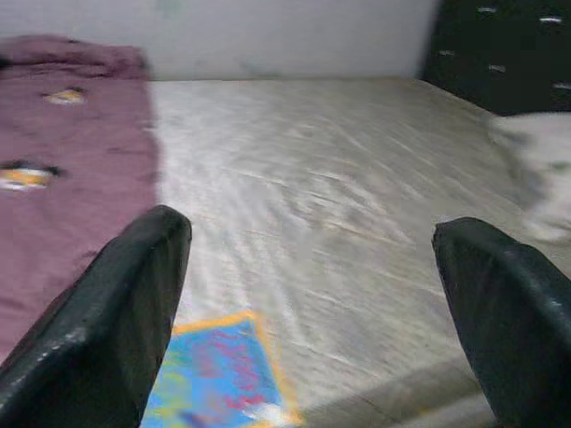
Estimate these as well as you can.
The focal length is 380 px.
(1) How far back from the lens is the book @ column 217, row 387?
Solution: ~0.437 metres
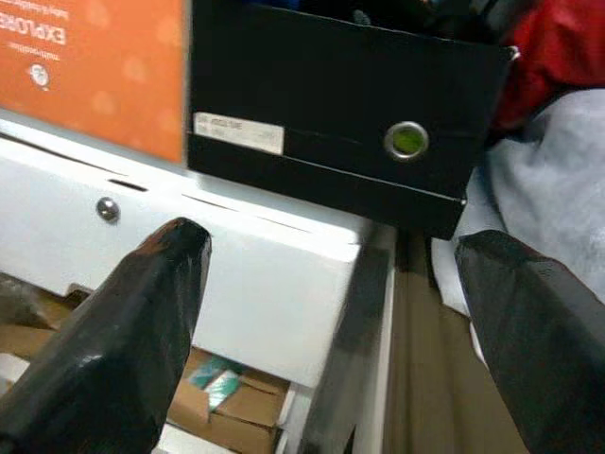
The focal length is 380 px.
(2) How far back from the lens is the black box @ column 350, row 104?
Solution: ~0.224 metres
